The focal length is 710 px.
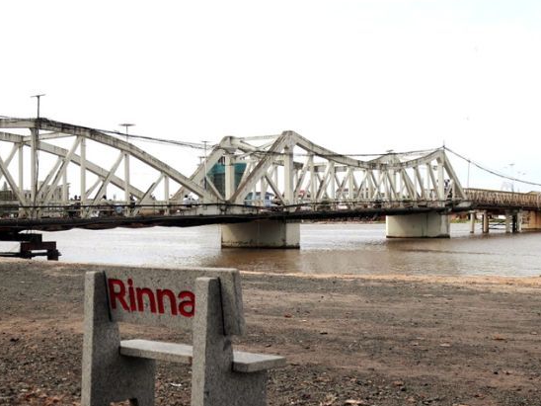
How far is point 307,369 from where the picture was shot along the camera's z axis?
684 centimetres

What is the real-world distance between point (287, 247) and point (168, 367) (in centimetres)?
5320

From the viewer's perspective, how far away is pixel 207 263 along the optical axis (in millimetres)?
43611

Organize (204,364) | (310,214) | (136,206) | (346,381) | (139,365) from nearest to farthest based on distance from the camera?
(204,364), (139,365), (346,381), (136,206), (310,214)

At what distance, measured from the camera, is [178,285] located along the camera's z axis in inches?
180

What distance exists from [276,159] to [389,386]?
64266 millimetres

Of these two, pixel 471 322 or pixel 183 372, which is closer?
pixel 183 372

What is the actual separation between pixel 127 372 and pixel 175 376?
1.42 m

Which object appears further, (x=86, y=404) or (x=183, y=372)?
(x=183, y=372)

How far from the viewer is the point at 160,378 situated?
6391mm

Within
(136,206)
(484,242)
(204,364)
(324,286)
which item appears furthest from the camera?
(484,242)

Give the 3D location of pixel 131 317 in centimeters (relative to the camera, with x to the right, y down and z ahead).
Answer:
(-94, 78, 479)

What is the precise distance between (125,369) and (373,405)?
196 cm

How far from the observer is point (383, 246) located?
218 ft

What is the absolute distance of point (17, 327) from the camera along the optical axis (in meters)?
9.17

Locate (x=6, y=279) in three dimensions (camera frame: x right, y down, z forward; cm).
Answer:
(-625, 180, 1673)

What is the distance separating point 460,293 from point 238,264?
87.3ft

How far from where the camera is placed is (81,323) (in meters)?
9.51

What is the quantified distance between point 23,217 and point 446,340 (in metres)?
35.1

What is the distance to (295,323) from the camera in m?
9.93

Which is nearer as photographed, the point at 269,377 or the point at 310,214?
the point at 269,377

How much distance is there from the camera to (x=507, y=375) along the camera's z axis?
6661 millimetres

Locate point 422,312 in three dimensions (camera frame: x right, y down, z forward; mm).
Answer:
(2404, 1740, 11283)
